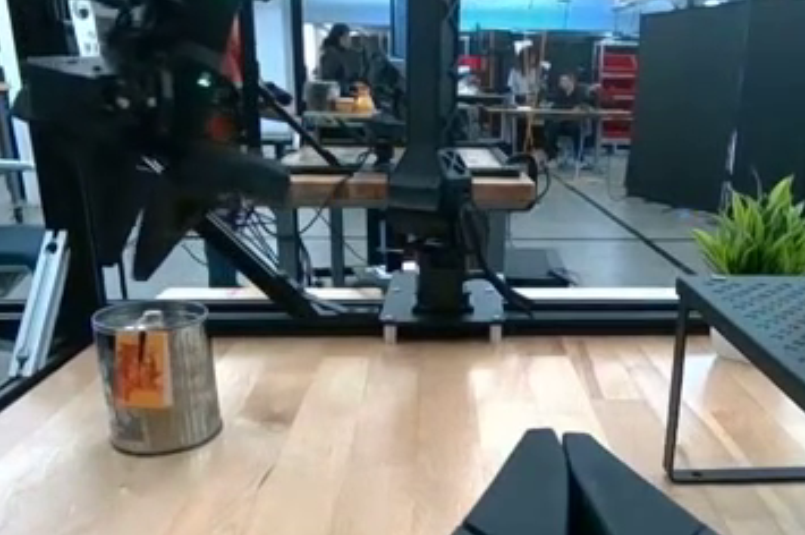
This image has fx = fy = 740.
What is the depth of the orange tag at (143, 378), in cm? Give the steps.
Real size ≈ 5.2 cm
Edges: (143, 332), (143, 406)
Apparent size = 406 − 332 = 74 px
Depth = focal length × real size ÷ apparent size = 740 × 5.2 ÷ 74 = 52.0 cm
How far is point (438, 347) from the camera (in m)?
0.731
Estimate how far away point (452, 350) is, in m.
0.725
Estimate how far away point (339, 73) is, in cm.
246.0
